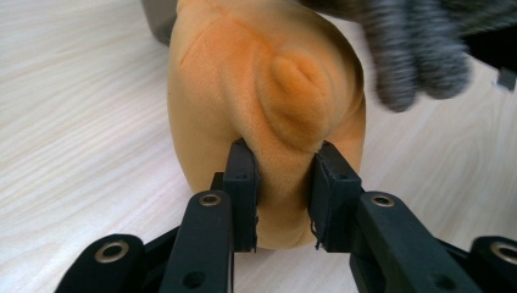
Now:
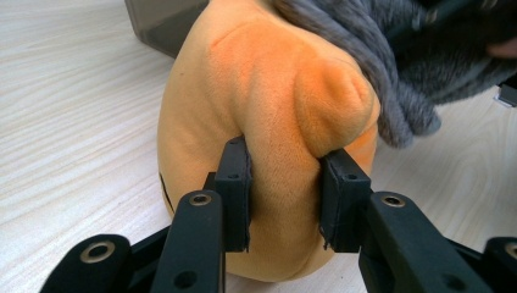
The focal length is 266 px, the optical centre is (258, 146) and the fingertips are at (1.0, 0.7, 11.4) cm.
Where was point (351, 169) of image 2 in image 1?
[352, 178]
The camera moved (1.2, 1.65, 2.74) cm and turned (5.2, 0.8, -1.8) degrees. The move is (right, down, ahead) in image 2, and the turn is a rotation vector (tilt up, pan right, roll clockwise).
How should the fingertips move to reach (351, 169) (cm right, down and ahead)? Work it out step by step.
In image 1: (352, 178)
Lens distortion: small
Without the rotation = (352, 178) rotated by (-5.2, -0.8, 1.8) degrees = (348, 206)
Disparity in y = 206 − 169 = 37 px
Pixels from centre = 206 − 146 = 60 px
Depth = (focal length × move down − pixels from centre × move ahead) ÷ disparity = (266 × 1.65 − 60 × 2.74) ÷ 37 = (438.9 − 164.4) ÷ 37 = 274.5 ÷ 37 = 7.4 cm
Right of the camera = (x − centre x) × depth ÷ focal length = (351 − 258) × 7.4 ÷ 266 = 2.6 cm
Down from the camera = (y − centre y) × depth ÷ focal length = (169 − 146) × 7.4 ÷ 266 = 0.6 cm
From the fingertips = (right, down, depth) − fingertips = (2.6, 0.6, 7.4) − (1.0, 0.7, 11.4) = (1.6, -0.1, -4.0) cm
Between the fingers? maybe
